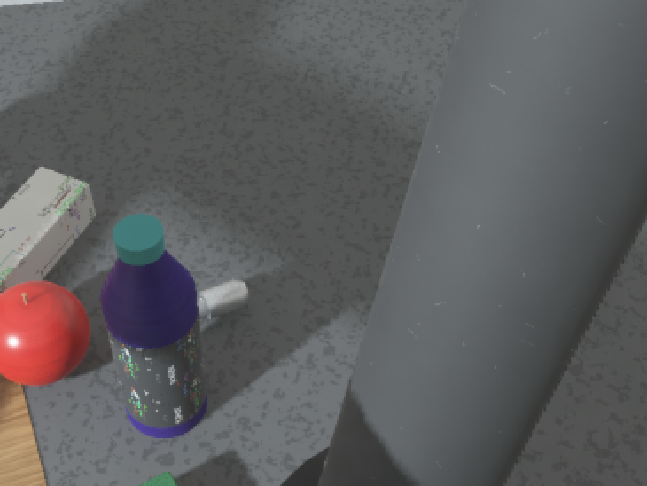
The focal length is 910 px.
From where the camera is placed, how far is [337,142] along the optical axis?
34.38 inches

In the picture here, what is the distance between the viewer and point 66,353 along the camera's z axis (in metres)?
0.64

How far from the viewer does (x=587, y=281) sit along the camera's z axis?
0.29 meters

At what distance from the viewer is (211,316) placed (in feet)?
2.35

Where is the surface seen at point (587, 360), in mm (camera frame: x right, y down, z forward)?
(203, 91, 717)

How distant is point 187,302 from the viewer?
1.853 feet

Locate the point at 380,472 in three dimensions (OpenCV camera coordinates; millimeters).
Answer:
(22, 90, 355)

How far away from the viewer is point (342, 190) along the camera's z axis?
0.83 meters

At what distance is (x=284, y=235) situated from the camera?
31.16 inches

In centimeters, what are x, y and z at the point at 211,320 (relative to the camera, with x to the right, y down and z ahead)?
(-9.0, 6.2, 72.7)

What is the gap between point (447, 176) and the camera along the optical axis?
0.918 ft

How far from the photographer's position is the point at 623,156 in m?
0.26
